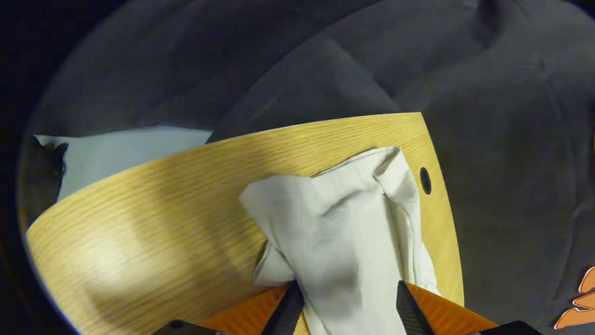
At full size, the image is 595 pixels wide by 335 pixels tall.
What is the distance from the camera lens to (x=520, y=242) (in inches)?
11.40

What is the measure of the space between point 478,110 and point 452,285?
489 mm

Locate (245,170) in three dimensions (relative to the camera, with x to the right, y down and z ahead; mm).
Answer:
(-42, 2, 172)

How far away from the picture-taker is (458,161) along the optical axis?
1.340 feet

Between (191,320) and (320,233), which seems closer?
(191,320)

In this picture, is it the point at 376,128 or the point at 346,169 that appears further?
the point at 376,128

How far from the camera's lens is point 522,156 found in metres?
0.272

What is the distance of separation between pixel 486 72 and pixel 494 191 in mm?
306

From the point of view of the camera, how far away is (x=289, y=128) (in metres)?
0.213

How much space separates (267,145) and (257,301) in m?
0.138

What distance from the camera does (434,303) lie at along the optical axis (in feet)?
0.267

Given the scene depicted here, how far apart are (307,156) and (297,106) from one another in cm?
35.3

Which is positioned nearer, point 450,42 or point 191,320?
point 191,320

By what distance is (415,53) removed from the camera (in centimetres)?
33.4

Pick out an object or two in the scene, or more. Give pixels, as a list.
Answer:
- trousers [342, 230]

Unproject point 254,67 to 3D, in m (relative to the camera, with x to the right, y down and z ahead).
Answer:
(-0.105, -0.246, 0.430)

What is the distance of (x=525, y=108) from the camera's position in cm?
23.9

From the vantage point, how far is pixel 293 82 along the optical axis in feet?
1.523
